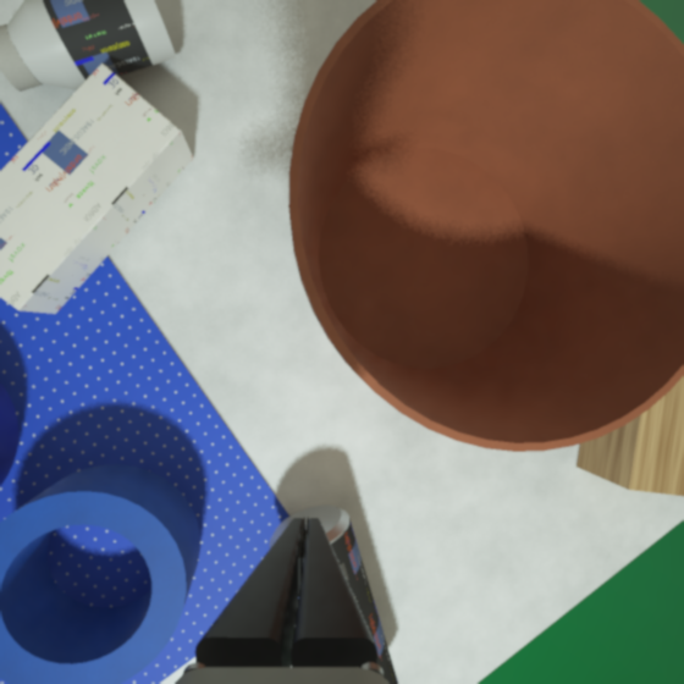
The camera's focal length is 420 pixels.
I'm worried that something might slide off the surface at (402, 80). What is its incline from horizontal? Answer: Approx. 80°
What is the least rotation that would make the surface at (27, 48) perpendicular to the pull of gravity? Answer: Approx. 38°
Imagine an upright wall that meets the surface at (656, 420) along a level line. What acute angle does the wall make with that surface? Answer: Approx. 90°
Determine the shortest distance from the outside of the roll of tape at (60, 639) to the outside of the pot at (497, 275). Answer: Approx. 13.8 centimeters
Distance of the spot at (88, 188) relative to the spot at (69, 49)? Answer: Approx. 7.8 centimeters
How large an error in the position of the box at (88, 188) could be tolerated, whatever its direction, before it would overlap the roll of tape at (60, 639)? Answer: Approx. 10.1 centimeters
